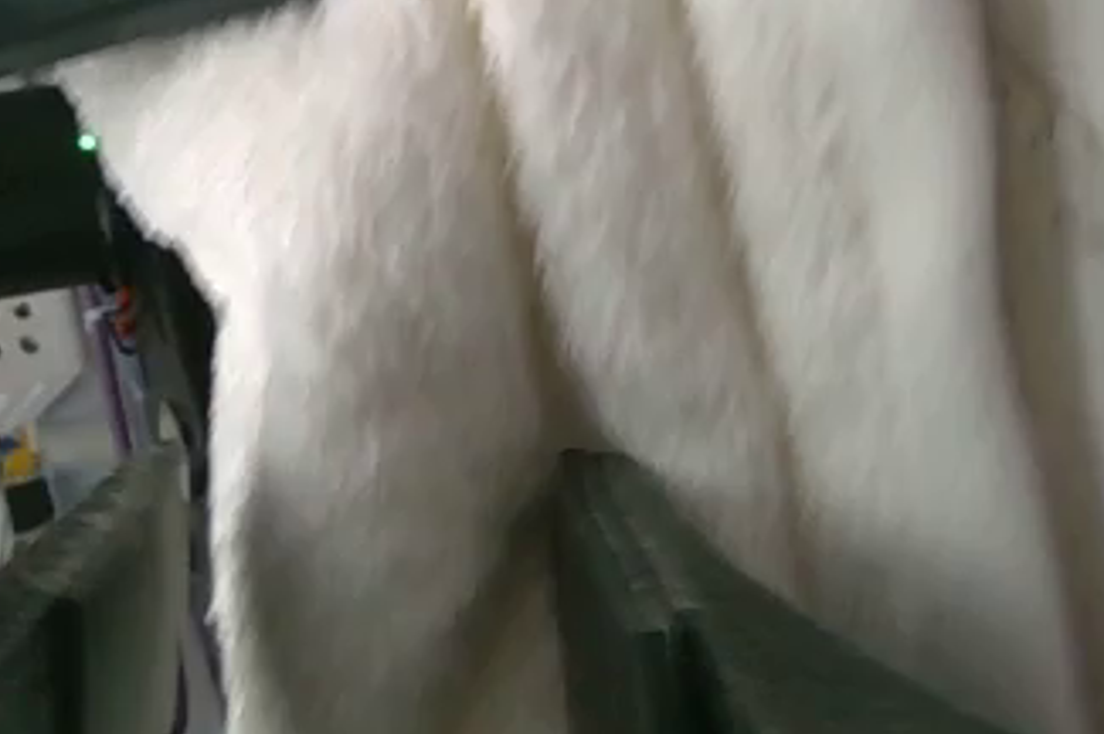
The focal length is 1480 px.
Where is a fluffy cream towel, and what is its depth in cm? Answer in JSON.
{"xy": [568, 185], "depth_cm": 13.2}
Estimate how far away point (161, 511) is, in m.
0.134
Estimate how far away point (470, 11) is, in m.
0.136
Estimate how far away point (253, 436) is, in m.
0.138
